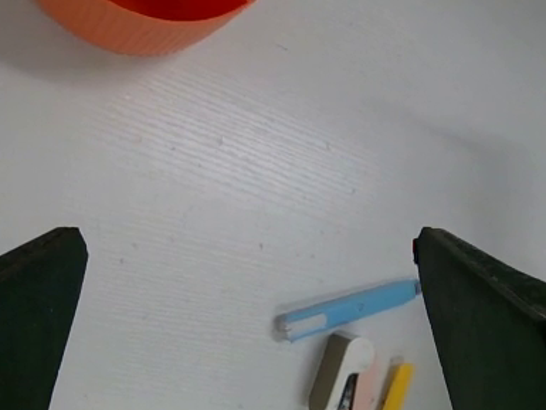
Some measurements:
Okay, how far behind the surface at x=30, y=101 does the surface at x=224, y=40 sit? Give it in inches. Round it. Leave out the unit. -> 2
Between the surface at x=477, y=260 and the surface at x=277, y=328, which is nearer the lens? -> surface at x=477, y=260
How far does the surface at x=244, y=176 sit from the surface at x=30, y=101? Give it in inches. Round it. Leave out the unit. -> 6
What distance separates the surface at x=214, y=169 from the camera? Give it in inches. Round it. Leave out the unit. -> 15
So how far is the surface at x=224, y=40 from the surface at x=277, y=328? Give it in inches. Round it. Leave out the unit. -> 8
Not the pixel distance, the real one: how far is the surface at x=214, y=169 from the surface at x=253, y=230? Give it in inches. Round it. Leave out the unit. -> 2
